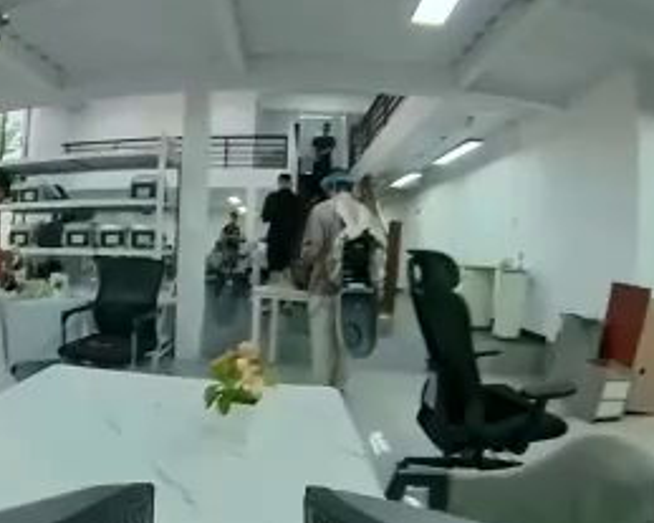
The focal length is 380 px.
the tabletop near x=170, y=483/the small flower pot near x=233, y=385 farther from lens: The small flower pot
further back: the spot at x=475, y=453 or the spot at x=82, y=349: The spot at x=82, y=349
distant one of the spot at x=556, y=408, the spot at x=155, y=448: The spot at x=556, y=408
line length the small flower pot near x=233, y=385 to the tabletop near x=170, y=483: 0.17 m
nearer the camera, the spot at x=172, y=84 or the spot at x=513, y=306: The spot at x=172, y=84
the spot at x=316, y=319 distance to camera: 2.64 m
